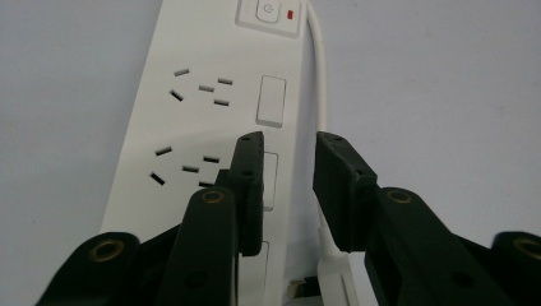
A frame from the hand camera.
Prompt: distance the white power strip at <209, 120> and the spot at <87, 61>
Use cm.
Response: about 8.9 centimeters

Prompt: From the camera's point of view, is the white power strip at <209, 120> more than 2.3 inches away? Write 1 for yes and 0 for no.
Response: 1

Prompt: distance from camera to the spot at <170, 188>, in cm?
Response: about 13.1 centimeters

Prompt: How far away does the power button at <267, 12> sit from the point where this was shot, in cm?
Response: about 16.4 centimeters

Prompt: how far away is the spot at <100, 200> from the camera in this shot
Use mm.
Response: about 145 millimeters

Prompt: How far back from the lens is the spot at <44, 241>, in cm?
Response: about 13.6 centimeters

